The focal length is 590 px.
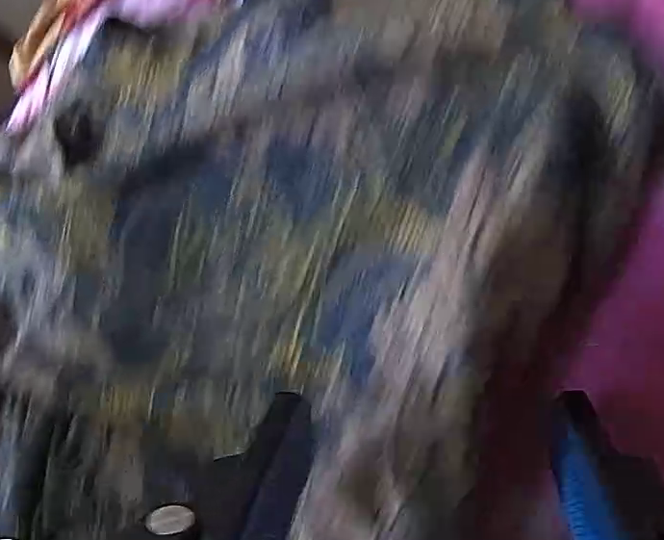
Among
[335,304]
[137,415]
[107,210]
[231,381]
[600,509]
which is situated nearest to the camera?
[600,509]

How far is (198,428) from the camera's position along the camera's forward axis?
205 millimetres

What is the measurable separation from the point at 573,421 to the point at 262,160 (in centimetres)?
13.9

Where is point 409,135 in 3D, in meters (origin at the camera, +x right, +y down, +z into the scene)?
(0.020, -0.036, 0.156)

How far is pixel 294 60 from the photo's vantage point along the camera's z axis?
0.183m

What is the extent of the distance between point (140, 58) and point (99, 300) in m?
0.125

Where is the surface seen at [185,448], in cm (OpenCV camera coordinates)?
(-5.7, 6.7, 21.3)

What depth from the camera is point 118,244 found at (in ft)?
0.850

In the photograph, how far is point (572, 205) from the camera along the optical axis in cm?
12.8

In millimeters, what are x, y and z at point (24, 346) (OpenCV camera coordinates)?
(-167, 41, 288)

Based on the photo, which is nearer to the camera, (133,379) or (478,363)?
(478,363)

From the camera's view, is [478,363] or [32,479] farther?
[32,479]

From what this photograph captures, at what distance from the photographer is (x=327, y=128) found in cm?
17.6

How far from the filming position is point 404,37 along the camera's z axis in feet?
0.491

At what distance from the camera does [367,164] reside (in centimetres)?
16.8

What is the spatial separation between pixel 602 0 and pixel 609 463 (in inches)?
5.63

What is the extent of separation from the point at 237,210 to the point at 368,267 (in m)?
0.067

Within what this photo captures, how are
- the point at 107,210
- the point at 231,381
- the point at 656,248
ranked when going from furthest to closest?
the point at 107,210
the point at 231,381
the point at 656,248

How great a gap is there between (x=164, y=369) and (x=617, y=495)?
0.589ft

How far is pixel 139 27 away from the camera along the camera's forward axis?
317mm

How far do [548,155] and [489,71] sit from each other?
0.092 ft

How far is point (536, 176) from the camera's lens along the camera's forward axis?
125 mm

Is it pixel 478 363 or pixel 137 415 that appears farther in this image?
pixel 137 415
